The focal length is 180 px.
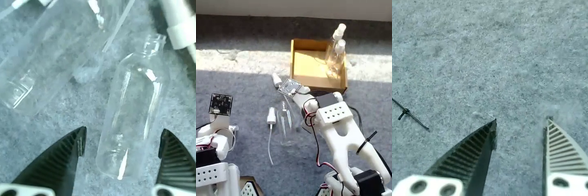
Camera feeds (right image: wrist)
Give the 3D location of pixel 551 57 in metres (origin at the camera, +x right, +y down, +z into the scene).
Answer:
(0.057, -0.037, 0.167)

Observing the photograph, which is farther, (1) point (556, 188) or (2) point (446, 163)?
(2) point (446, 163)

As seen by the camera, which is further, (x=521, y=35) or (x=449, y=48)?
(x=449, y=48)

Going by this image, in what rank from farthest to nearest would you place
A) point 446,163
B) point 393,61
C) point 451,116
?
point 393,61
point 451,116
point 446,163

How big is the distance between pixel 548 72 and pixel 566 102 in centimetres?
3.1

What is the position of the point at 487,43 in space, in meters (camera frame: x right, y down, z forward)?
(-0.002, -0.056, 0.190)

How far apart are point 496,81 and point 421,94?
86 mm

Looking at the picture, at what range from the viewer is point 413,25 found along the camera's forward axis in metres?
0.224

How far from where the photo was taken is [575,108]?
0.505ft

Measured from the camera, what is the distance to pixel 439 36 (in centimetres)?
21.0

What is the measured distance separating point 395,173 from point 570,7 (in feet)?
0.793

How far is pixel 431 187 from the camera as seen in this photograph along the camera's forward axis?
75 mm

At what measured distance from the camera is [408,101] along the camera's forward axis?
210 millimetres

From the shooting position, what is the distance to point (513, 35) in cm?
18.2

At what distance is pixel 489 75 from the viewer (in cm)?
18.4

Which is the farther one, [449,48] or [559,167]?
[449,48]

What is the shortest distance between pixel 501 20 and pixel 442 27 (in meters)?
0.069

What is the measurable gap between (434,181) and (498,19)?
6.46 inches

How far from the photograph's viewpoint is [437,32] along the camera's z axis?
0.695 ft

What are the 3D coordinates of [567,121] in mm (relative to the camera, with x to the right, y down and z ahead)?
(66, 20, 154)

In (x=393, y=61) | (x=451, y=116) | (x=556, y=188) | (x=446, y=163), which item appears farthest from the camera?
(x=393, y=61)

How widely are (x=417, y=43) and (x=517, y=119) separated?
0.145 meters

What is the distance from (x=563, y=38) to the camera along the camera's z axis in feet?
0.545
